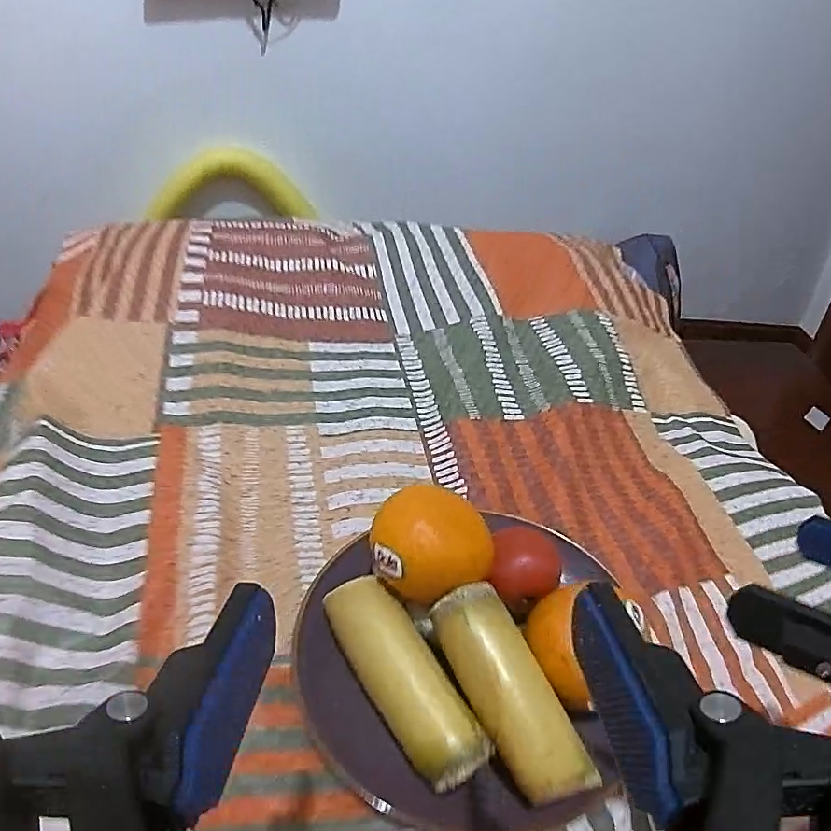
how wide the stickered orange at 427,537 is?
Close to 59 mm.

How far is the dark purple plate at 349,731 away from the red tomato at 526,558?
I get 127 mm.

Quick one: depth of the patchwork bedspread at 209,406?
409 mm or so.

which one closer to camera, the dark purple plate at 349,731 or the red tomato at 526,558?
I'd say the dark purple plate.

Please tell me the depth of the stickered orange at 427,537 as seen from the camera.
Approximately 265 mm.

